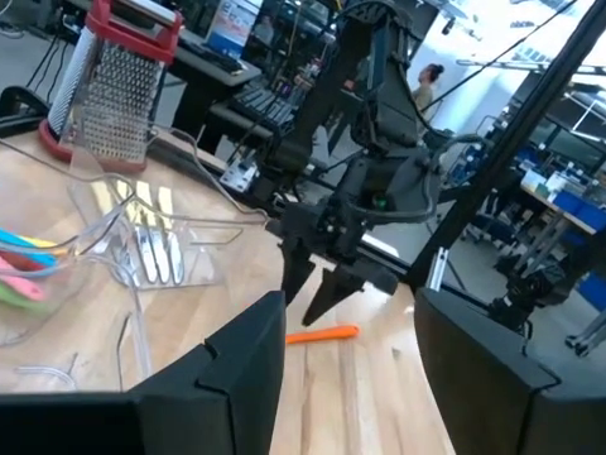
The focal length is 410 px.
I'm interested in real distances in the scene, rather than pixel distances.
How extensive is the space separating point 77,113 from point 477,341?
63.8 centimetres

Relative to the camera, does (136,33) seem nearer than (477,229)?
Yes

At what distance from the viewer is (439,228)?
80.0cm

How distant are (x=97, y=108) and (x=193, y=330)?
366 millimetres

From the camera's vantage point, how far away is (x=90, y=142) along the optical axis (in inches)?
23.57

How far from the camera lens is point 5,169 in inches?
20.18

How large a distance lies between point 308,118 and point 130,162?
11.98 inches

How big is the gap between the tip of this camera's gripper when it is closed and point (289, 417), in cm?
33.0

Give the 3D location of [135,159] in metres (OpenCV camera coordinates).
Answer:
(-0.268, -0.108, 0.658)

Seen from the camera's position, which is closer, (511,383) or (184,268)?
(511,383)

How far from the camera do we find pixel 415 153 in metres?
0.41

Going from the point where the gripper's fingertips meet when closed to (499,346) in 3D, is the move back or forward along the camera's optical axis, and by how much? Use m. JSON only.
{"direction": "back", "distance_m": 0.039}

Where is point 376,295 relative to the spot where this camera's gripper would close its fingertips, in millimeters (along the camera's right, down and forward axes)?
(118, 98, 604)

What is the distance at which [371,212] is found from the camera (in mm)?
417

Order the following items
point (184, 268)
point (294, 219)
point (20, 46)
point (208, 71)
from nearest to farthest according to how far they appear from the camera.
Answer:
point (294, 219), point (184, 268), point (208, 71), point (20, 46)

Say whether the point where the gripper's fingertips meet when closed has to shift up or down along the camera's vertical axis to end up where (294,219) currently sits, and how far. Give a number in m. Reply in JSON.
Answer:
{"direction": "up", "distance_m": 0.029}

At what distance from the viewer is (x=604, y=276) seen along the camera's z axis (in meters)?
3.47

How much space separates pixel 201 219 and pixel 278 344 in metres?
0.58

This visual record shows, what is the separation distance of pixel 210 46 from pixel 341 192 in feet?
2.83

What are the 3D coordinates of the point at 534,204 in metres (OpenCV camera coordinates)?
(2.437, -0.245, 4.242)

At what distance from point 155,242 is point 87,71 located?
0.26 metres

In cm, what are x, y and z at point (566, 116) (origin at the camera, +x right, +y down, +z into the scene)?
(311.4, -130.6, 475.9)

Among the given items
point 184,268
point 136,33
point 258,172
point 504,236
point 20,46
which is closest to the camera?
point 184,268

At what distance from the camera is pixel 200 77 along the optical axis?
101.4 centimetres

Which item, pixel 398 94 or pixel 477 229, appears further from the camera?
pixel 477 229

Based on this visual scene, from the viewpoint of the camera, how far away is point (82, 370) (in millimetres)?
335

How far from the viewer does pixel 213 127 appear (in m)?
1.06
